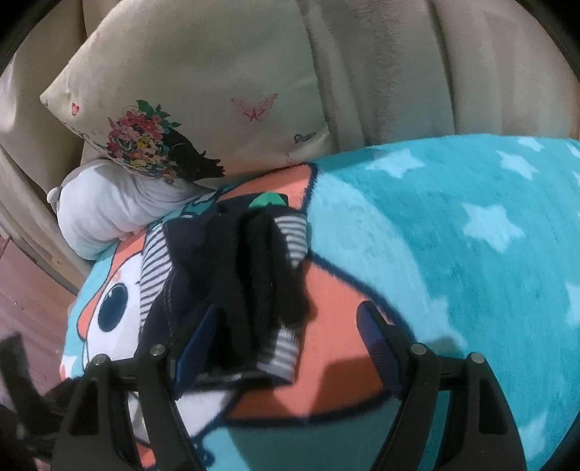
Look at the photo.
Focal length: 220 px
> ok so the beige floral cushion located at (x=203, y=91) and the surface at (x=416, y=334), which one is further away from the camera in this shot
beige floral cushion located at (x=203, y=91)
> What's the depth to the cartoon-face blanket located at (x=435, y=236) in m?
0.144
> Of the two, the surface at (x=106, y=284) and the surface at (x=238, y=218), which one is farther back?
surface at (x=106, y=284)
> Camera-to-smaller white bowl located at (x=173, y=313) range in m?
can't see any smaller white bowl
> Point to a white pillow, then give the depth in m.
(x=109, y=206), 0.285 meters
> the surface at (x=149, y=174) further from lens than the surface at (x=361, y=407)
yes
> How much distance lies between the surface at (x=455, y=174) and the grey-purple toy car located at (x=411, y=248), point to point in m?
not in frame
